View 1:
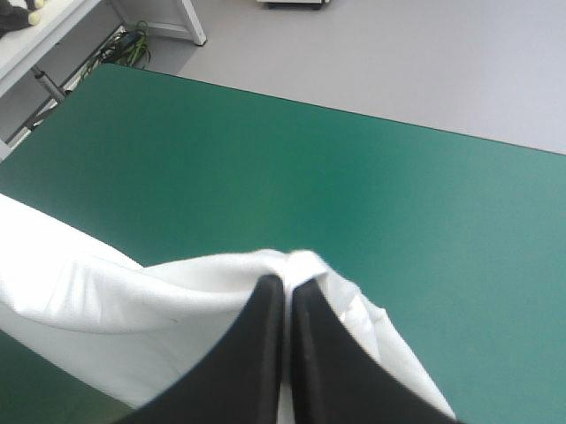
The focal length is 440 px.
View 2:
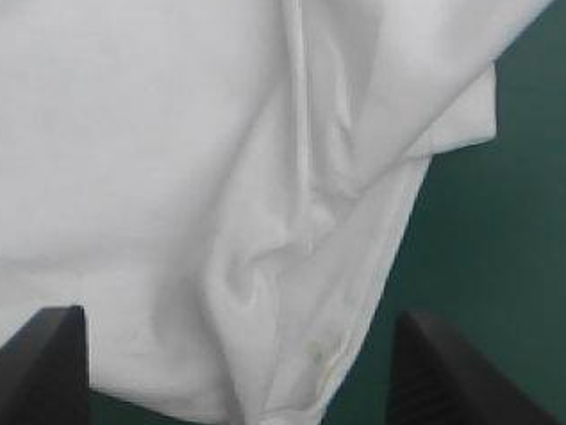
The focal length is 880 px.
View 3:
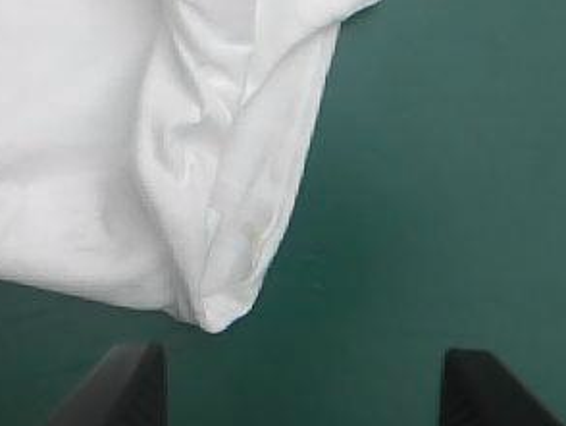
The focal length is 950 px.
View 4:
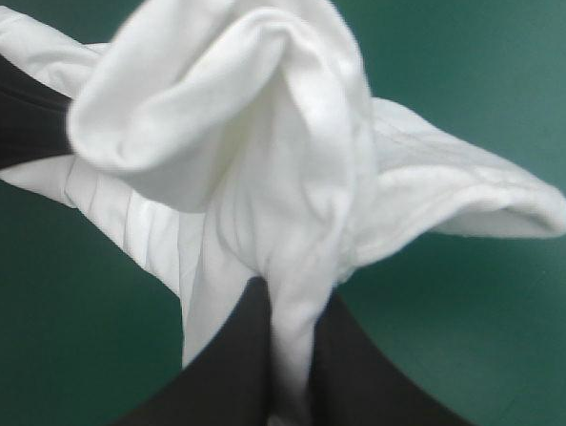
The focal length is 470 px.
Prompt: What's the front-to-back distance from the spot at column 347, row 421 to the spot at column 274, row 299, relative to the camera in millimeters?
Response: Looks like 37 millimeters.

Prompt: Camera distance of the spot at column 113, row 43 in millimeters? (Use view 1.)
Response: Around 2611 millimeters.

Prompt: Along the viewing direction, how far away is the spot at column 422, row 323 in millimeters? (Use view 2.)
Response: It's 115 millimeters away.

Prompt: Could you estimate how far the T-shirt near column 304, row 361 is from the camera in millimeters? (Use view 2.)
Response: The T-shirt near column 304, row 361 sits about 230 millimeters away.

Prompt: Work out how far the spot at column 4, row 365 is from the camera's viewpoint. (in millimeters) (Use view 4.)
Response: I'd estimate 412 millimeters.

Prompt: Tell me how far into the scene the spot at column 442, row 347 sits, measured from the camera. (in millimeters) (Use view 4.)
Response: The camera is 260 millimeters from the spot at column 442, row 347.

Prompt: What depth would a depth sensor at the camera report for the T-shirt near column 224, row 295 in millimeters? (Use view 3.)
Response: 271 millimeters or so.

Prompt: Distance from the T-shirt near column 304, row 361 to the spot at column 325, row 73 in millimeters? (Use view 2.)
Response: It's about 74 millimeters.

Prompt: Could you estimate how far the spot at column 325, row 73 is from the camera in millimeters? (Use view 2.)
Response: Its depth is about 210 millimeters.

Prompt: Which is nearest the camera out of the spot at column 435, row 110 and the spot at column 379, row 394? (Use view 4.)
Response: That's the spot at column 379, row 394.

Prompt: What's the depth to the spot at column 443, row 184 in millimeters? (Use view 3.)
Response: Estimated at 274 millimeters.

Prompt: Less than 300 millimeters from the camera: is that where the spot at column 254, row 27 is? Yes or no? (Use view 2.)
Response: yes

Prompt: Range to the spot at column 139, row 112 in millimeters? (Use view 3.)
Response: I'd estimate 260 millimeters.

